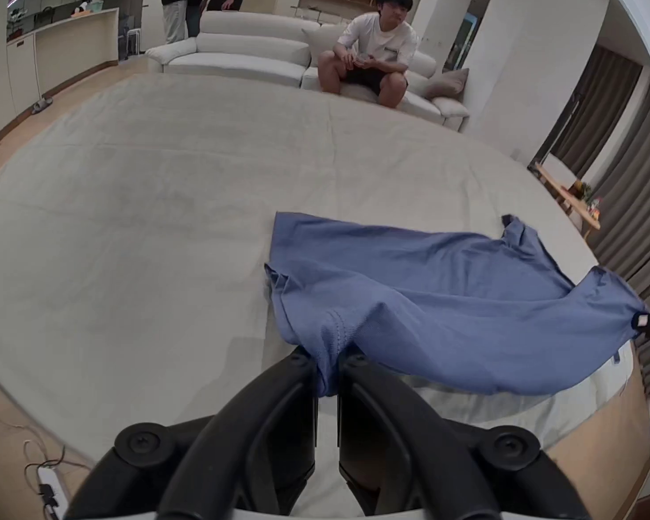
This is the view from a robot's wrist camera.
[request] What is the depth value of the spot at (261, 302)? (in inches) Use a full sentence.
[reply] Along the camera's viewing axis, the spot at (261, 302) is 11.0 inches out.
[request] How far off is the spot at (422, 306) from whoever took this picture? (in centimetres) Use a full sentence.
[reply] From the viewpoint of this photo, the spot at (422, 306) is 28.0 centimetres away.
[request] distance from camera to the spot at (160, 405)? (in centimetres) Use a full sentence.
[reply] The spot at (160, 405) lies at roughly 18.4 centimetres from the camera.
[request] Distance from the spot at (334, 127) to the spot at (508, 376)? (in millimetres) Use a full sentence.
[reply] The straight-line distance between the spot at (508, 376) and the spot at (334, 127) is 656 millimetres.
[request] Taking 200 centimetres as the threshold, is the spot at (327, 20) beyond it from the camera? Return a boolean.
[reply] true
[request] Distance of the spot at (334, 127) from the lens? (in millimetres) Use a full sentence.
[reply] The spot at (334, 127) lies at roughly 611 millimetres from the camera.
